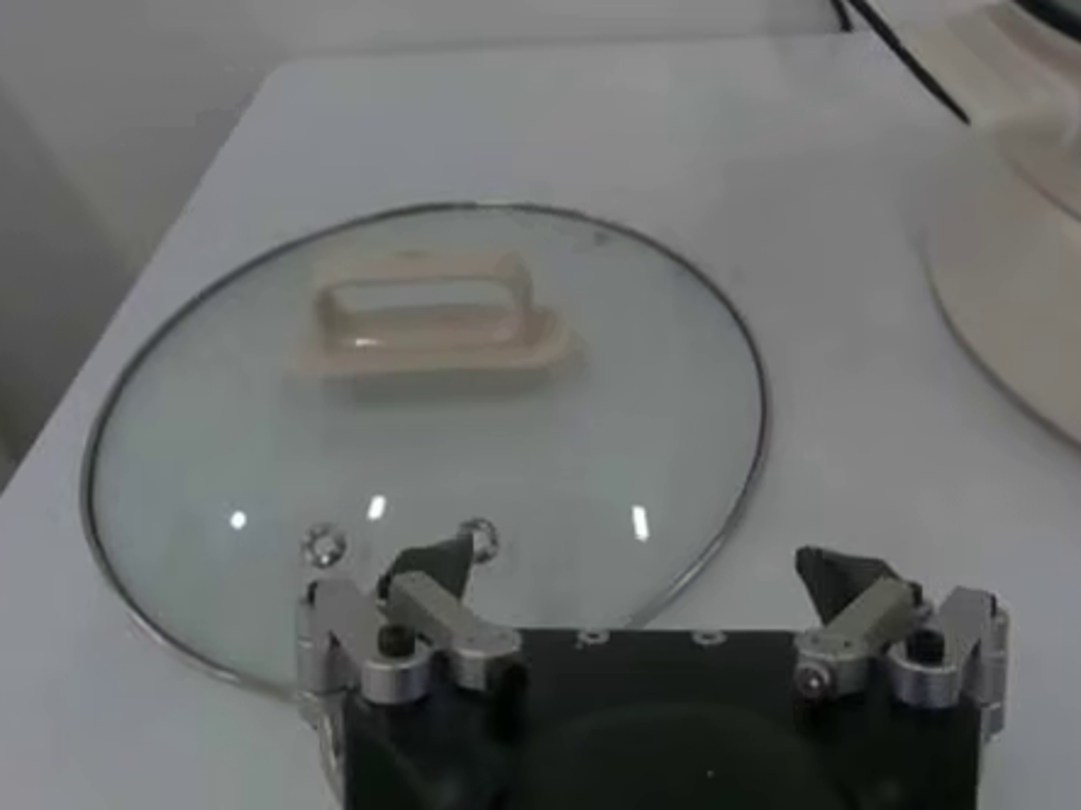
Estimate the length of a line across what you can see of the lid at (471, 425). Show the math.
Real size ≈ 26.7 cm
Edge pixels: (84, 499), (760, 371)
Size in pixels = sqrt((760 - 84)^2 + (499 - 371)^2) = 688 px
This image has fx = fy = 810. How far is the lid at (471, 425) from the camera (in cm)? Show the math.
Distance = focal length * real size / size in pixels = 810 * 26.7 / 688 = 31.4 cm
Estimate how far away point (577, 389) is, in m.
0.330
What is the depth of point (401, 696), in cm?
14.2
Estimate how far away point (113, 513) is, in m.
0.291
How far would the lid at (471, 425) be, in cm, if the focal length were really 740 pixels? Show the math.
Distance = focal length * real size / size in pixels = 740 * 26.7 / 688 = 28.7 cm
